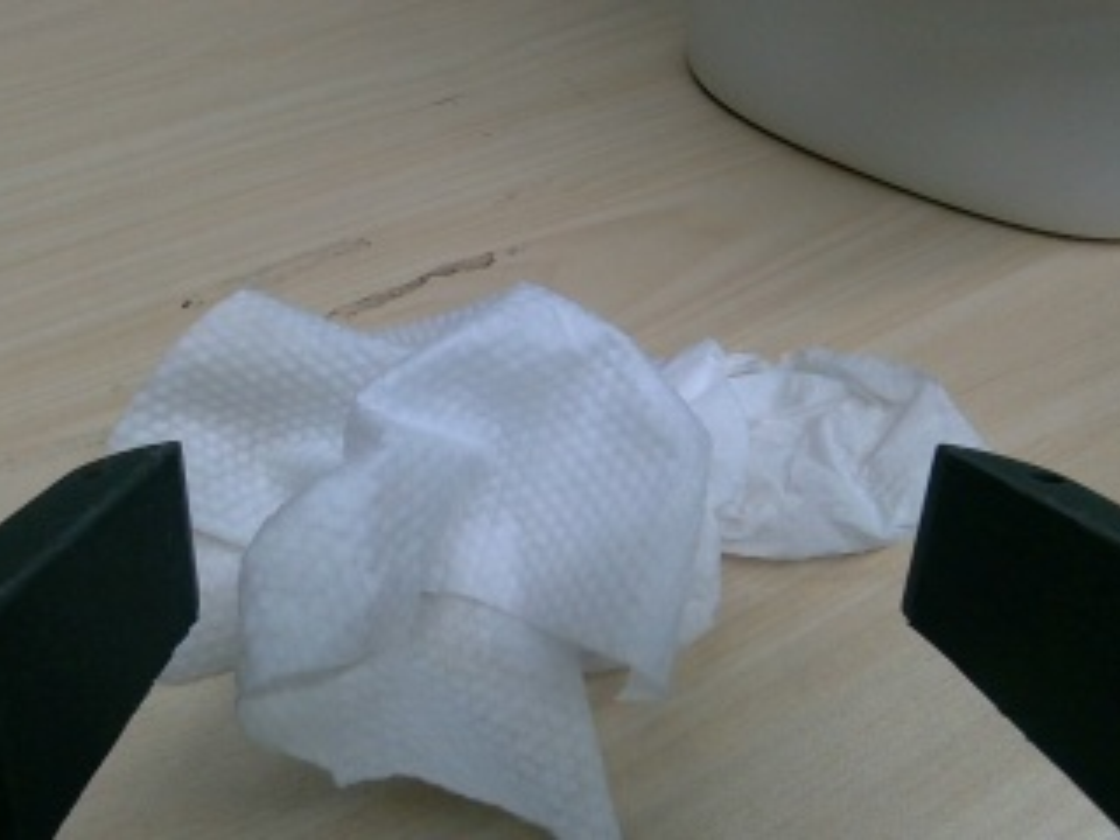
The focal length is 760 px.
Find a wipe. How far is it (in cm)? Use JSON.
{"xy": [481, 484], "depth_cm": 14.9}
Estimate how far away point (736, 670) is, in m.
0.153
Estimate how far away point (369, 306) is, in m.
0.212
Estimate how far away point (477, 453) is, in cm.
14.6
